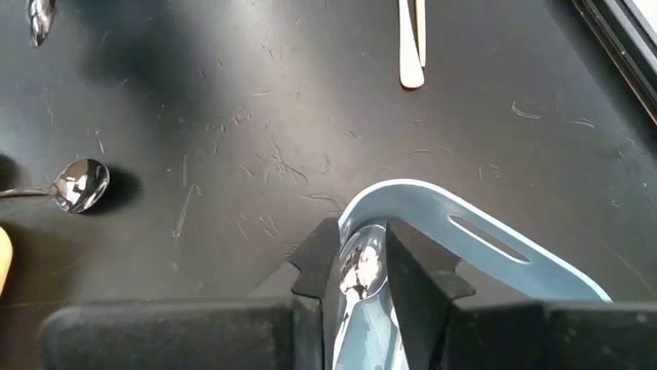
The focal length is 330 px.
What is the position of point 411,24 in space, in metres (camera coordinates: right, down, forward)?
(0.070, -0.131, 0.270)

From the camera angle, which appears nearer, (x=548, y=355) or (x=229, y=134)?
(x=548, y=355)

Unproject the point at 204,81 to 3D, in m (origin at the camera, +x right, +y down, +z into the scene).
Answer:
(-0.095, -0.082, 0.262)

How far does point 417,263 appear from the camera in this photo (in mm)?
77

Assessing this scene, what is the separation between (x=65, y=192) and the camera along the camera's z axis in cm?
22.0

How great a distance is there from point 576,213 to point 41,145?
40.4cm

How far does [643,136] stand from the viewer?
0.831ft

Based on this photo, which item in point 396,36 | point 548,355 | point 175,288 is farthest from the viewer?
point 396,36

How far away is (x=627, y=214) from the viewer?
0.242 metres

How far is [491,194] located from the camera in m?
0.244

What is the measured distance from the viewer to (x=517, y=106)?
258 mm

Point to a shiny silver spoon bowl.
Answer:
(360, 269)

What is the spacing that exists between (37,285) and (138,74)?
6.68 inches

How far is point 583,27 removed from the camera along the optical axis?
27.1 cm

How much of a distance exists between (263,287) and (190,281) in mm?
193

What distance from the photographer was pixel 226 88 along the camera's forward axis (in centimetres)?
26.0

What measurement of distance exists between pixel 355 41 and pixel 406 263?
0.751 feet

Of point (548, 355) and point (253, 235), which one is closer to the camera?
point (548, 355)
